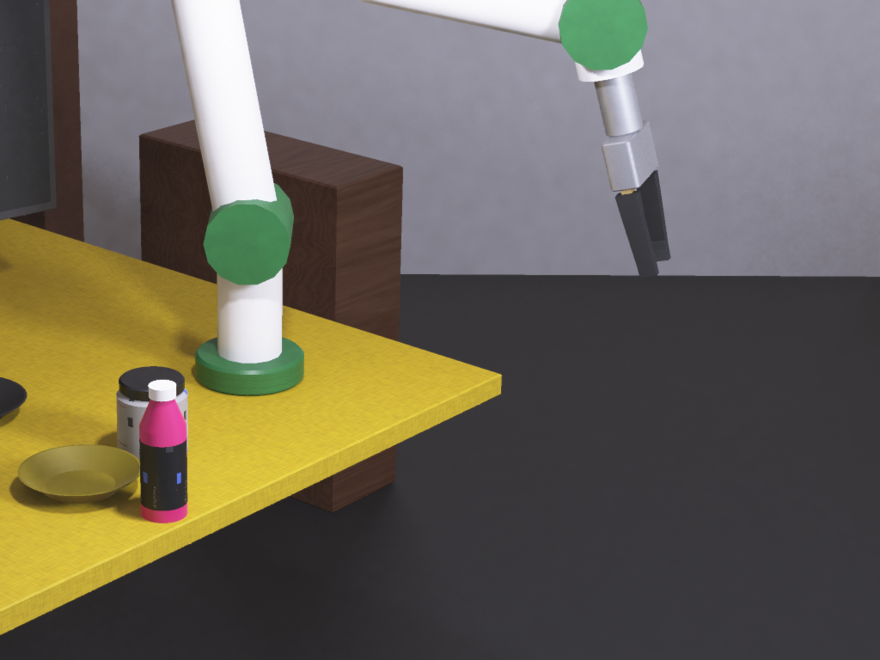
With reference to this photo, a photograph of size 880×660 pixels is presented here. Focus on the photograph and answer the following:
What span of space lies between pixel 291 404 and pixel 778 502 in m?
1.84

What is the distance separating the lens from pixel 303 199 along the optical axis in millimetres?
4000

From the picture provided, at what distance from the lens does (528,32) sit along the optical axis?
8.539 ft

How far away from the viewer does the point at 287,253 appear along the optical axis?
2.65 metres

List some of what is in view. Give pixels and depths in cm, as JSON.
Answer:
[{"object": "plate", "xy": [80, 472], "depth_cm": 246.7}]

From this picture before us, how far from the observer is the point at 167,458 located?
233.3cm

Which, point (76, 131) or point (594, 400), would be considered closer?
point (76, 131)

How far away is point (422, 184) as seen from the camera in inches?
213.28

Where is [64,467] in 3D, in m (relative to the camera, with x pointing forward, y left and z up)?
(2.470, 0.434, -0.158)

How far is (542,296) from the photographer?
5373 mm

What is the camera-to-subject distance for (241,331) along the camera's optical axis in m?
2.70

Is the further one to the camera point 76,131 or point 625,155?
point 76,131

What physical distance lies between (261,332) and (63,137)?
1474 millimetres

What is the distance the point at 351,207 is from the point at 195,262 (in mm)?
409

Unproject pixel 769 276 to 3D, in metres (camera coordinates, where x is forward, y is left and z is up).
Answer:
(5.574, -0.858, 0.140)

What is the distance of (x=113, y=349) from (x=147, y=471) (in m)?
0.52

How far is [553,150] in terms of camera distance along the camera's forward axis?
541.1cm

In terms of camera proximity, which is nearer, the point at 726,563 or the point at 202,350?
the point at 202,350
